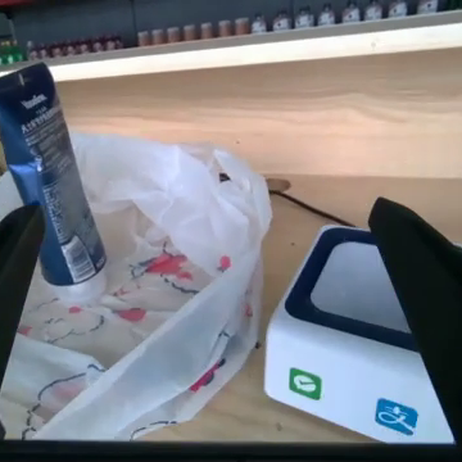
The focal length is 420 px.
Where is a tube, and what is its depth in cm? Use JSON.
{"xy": [48, 180], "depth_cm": 30.6}
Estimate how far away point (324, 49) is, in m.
0.377
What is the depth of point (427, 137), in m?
0.476
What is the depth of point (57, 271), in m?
0.340
